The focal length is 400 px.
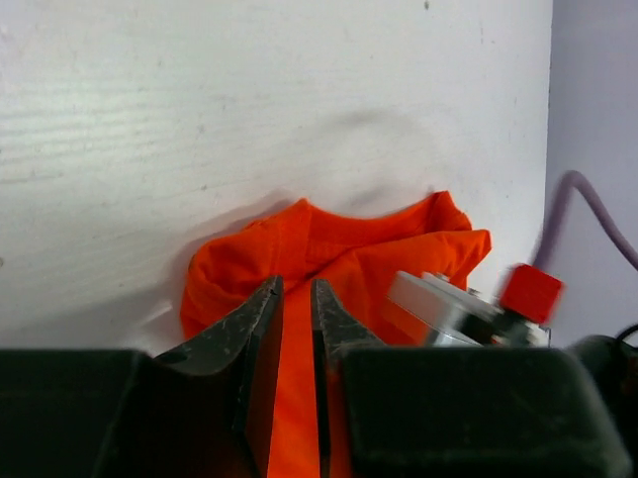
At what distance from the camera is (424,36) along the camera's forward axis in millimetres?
281

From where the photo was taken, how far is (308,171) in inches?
8.03

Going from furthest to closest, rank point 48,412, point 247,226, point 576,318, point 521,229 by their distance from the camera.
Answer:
point 576,318
point 521,229
point 247,226
point 48,412

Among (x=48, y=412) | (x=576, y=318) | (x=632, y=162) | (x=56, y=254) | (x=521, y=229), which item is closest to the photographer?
(x=48, y=412)

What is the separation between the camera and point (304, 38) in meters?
0.192

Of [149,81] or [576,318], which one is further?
[576,318]

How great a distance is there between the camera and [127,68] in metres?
0.131

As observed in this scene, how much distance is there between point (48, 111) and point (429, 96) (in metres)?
0.252

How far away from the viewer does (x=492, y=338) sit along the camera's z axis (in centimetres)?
16.0

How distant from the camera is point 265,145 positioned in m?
0.180

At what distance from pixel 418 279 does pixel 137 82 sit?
139 mm

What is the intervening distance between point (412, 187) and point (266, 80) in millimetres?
148

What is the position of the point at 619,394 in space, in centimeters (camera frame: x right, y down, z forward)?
(15.2, 7.9, 20.1)

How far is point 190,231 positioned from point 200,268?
1.6 centimetres

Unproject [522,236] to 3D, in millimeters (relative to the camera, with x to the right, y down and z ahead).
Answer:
(276, -3, 541)

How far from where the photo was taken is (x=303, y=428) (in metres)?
0.177

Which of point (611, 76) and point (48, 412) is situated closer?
point (48, 412)

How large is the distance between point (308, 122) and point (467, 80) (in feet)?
0.704

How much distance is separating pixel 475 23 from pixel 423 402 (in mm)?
396

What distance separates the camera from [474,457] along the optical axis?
30 mm

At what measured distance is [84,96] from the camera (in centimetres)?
12.2

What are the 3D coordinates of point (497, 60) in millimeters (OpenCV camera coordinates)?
(180, -180, 401)

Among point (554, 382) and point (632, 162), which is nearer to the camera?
point (554, 382)
